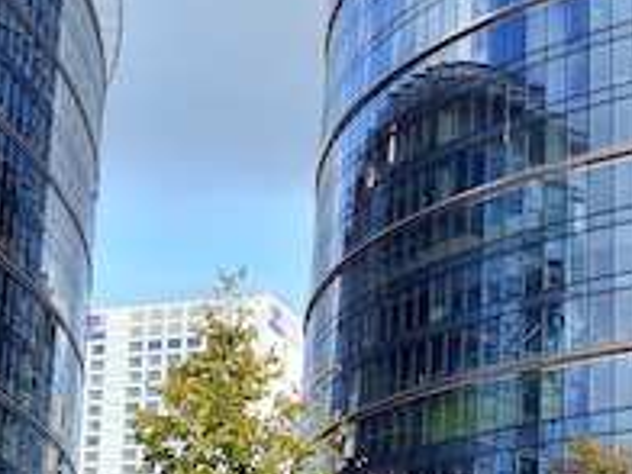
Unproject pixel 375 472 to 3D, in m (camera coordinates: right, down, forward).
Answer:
(2.88, 11.31, 72.91)

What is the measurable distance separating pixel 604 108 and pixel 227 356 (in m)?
45.7

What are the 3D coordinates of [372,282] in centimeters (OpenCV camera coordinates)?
(292, 234, 7847)

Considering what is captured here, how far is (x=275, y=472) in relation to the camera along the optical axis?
77.9 ft

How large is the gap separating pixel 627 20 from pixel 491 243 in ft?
37.8

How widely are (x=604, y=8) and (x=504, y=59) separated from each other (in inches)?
226

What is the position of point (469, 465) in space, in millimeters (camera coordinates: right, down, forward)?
(6772, 10108, 66894)

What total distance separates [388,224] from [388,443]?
11.6 meters

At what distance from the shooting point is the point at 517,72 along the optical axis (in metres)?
71.5

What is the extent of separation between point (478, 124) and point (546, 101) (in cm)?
411

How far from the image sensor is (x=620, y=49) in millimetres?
67518

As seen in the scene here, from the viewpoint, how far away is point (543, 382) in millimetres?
64982

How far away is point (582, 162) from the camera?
67.0 m

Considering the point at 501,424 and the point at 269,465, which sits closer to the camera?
the point at 269,465

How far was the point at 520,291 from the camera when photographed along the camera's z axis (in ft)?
222

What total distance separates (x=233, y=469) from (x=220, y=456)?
288 millimetres

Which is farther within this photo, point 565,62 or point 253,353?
point 565,62

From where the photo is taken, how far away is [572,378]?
63.8 meters

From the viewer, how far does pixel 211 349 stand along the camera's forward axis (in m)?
24.4

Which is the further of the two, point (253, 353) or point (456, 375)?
point (456, 375)

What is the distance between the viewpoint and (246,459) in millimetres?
23531
